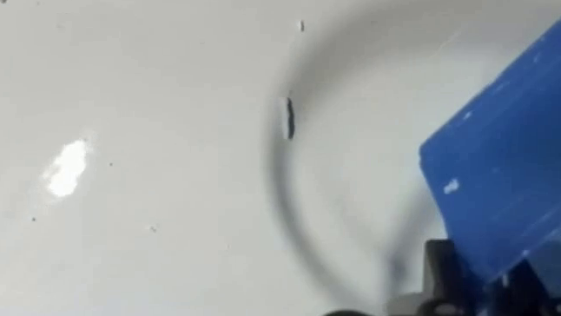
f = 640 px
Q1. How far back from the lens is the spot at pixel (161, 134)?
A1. The depth is 0.212 m.

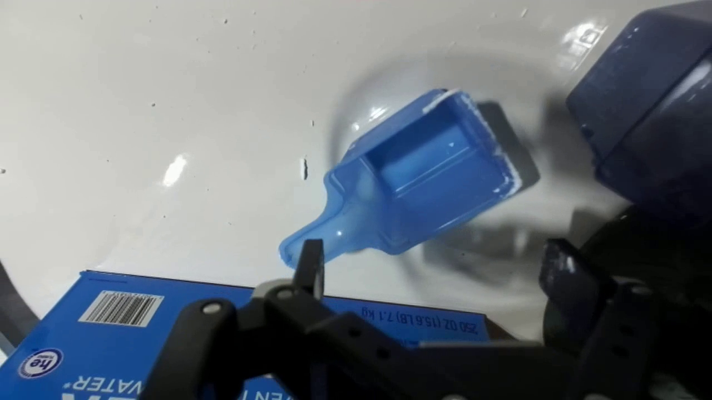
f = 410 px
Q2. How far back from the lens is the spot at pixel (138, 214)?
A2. The depth is 0.261 m.

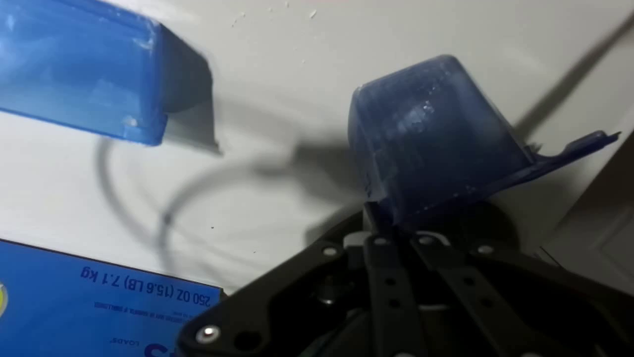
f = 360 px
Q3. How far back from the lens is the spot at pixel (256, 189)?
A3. The depth is 0.235 m.

